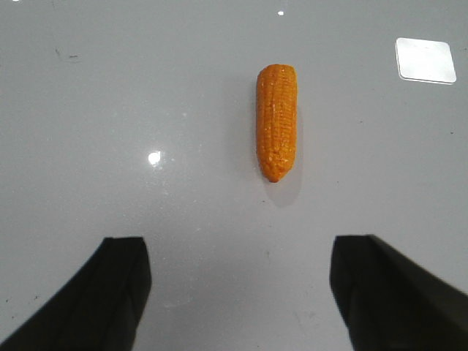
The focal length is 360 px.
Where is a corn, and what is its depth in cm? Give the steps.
Position in the image: (276, 84)
Opposite edges: (257, 123), (295, 123)
Span in the image = 295 − 257 = 38 px
Actual span ≈ 3.8 cm
Distance = focal length × actual span / span in the image = 360 × 3.8 / 38 = 36.0 cm
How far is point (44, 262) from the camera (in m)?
0.318
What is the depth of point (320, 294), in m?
0.310
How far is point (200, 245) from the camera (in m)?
0.329
